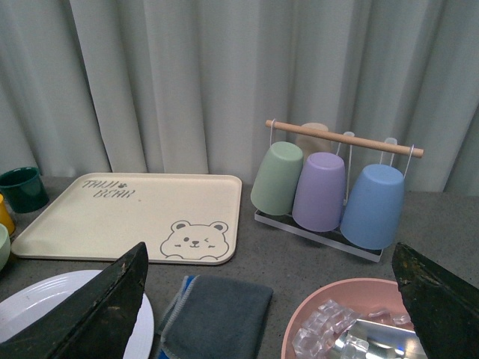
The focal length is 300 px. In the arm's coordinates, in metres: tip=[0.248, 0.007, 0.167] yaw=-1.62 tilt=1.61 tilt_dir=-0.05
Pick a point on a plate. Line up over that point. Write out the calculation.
Plate: at (45, 294)
Going straight down, the gripper lands: below the picture
Offset right in the picture ≈ -0.279 m
Offset up in the picture ≈ 0.207 m
Picture right, in the arm's axes = (cos(yaw), sin(yaw)) = (cos(-1.62), sin(-1.62)) = (-0.049, -0.999)
Picture up, in the arm's axes = (-sin(yaw), cos(yaw)) = (0.999, -0.049)
Move = offset right × picture right + offset up × picture up = -0.279 × (-0.049, -0.999) + 0.207 × (0.999, -0.049) = (0.220, 0.269) m
Target = tip + move = (0.248, 0.007) + (0.220, 0.269) = (0.468, 0.276) m
Length of the move = √(0.220² + 0.269²) = 0.348 m
Lined up already (within 0.02 m)? 0.348 ≥ 0.02, so no
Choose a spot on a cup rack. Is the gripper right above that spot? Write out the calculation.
Cup rack: at (352, 140)
Going straight down, the gripper lands: below the picture
Offset right in the picture ≈ 0.169 m
Offset up in the picture ≈ 0.375 m
Picture right, in the arm's axes = (cos(yaw), sin(yaw)) = (cos(-1.62), sin(-1.62)) = (-0.049, -0.999)
Picture up, in the arm's axes = (-sin(yaw), cos(yaw)) = (0.999, -0.049)
Move = offset right × picture right + offset up × picture up = 0.169 × (-0.049, -0.999) + 0.375 × (0.999, -0.049) = (0.366, -0.187) m
Target = tip + move = (0.248, 0.007) + (0.366, -0.187) = (0.614, -0.180) m
Length of the move = √(0.366² + (-0.187)²) = 0.411 m
Lined up (within 0.02 m)? 0.411 ≥ 0.02, so no
